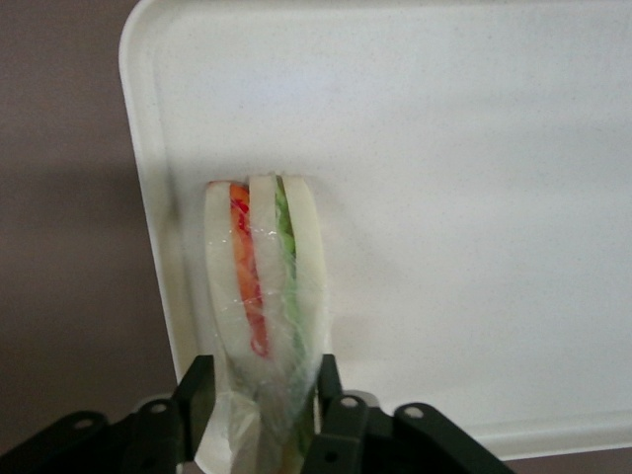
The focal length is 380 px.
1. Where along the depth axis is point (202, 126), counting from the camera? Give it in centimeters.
About 18.1cm.
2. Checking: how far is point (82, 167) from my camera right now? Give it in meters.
About 0.184m.
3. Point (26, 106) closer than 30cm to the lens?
Yes.
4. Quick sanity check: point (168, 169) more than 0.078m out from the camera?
Yes.
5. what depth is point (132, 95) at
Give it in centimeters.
About 17.5cm.
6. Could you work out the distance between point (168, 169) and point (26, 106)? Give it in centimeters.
About 6.8cm.
